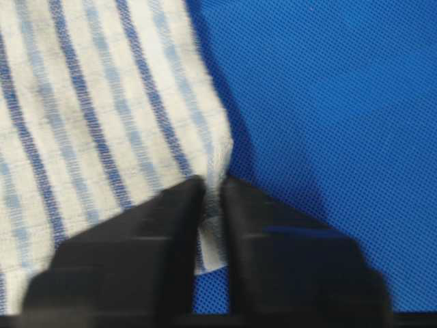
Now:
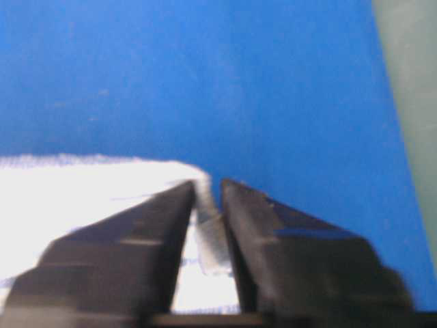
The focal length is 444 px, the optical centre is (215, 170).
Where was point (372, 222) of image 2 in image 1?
out of view
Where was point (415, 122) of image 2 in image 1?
out of view
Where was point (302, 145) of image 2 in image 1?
out of view
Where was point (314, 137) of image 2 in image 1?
out of view
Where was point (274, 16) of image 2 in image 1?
out of view
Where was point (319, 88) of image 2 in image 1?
out of view
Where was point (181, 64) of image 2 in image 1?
out of view
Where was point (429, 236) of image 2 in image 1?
out of view
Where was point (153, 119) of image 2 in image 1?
out of view
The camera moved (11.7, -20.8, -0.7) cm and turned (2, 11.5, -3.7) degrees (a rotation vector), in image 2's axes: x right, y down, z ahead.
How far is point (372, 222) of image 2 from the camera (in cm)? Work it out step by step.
Same point in image 1: out of view, so can't triangulate
Depth by eye ≈ 25.9 cm
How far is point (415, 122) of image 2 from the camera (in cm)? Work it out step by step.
Same point in image 1: out of view, so can't triangulate
Depth by eye ≈ 27.2 cm
